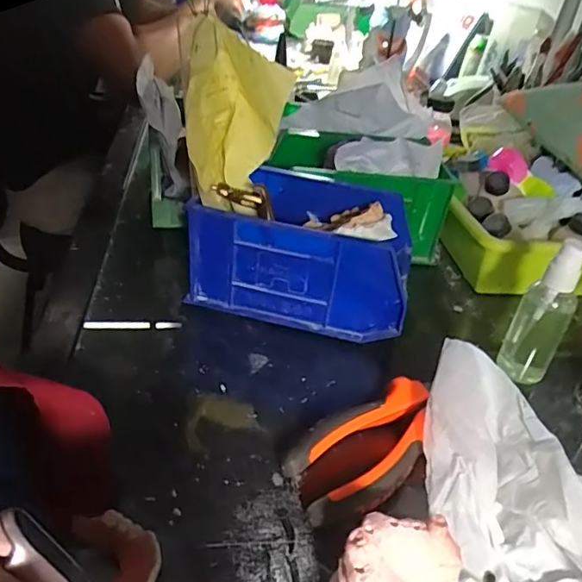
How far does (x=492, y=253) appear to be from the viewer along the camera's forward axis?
46.2 cm

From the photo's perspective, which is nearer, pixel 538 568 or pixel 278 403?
pixel 538 568

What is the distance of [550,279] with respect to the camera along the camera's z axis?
1.206 feet

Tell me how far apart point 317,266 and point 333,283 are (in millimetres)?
17

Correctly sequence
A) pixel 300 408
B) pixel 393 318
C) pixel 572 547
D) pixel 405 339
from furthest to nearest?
pixel 405 339 → pixel 393 318 → pixel 300 408 → pixel 572 547

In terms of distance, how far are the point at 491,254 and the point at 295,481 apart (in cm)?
26.4

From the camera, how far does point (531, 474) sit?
0.289 meters

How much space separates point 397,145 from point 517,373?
0.205 metres

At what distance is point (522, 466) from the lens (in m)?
0.297

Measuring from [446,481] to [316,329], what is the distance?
16.3cm

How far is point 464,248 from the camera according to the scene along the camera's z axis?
0.543 meters

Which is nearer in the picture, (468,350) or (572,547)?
(572,547)

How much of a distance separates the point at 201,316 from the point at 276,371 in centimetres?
8.5

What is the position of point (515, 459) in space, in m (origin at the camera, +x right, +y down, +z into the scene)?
(0.124, 0.093, 0.303)

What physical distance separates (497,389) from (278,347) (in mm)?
159

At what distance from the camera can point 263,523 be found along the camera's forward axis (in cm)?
29.2

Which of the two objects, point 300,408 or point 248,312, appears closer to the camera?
point 300,408

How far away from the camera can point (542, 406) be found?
583 mm

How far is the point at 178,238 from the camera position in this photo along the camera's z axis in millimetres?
514

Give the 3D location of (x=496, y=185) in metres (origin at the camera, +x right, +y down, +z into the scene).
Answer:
(0.185, -0.095, 0.498)

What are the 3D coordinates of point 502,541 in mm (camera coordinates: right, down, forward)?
(112, 133, 291)

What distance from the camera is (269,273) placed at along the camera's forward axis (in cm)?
41.3

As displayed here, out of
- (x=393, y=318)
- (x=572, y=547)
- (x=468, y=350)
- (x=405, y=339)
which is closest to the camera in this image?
(x=572, y=547)
